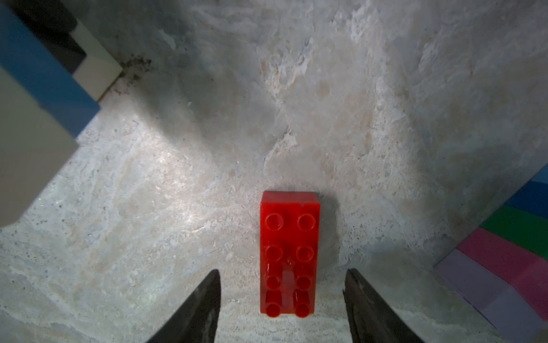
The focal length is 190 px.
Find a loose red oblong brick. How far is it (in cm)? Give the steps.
Position in the image: (288, 246)
Edges: (260, 254), (317, 254)
Size in the image = 317 - 260 = 57 px
Real size ≈ 3.1 cm
Distance from the camera = focal length * real size / size in the image = 190 * 3.1 / 57 = 10.3 cm
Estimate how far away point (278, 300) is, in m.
0.11
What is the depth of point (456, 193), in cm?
12.0
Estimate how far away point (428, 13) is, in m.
0.10
